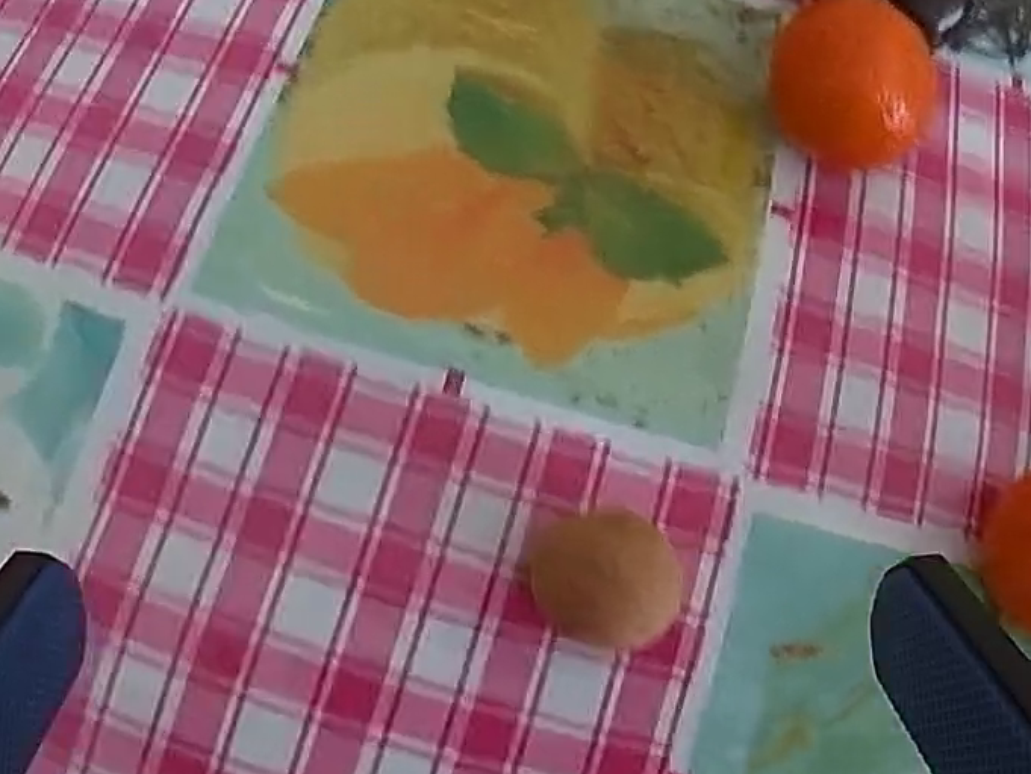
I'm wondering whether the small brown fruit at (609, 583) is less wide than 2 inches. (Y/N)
Y
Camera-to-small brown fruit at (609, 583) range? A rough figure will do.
6 inches
